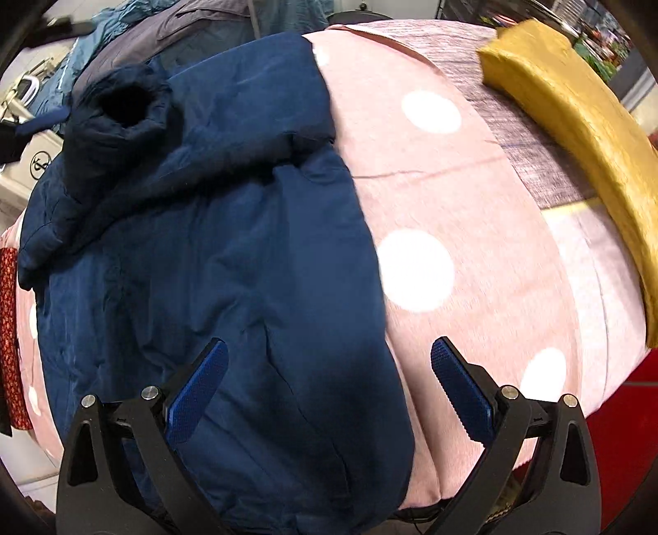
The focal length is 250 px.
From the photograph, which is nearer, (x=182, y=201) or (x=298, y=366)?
(x=298, y=366)

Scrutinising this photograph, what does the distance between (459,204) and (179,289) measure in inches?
10.75

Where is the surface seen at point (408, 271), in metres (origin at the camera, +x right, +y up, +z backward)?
(0.072, -0.002, -0.217)

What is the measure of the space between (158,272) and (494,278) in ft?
1.04

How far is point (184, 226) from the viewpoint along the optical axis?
210 millimetres

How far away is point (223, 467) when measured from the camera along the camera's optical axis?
0.521 feet

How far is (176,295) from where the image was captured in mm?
192

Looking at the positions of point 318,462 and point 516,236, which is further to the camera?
point 516,236

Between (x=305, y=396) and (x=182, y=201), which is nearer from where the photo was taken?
(x=305, y=396)

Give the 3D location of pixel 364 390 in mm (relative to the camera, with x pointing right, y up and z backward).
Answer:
(26, -84, -160)

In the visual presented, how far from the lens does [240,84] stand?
208 mm

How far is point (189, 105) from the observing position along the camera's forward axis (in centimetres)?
20.6

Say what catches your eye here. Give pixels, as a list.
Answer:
- red patterned cloth (8, 338)

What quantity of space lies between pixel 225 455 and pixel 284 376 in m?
0.10

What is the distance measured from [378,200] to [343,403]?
0.18 metres

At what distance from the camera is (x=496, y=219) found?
215 mm

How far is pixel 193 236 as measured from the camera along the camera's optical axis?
0.21 m

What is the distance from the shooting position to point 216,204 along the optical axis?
212 millimetres
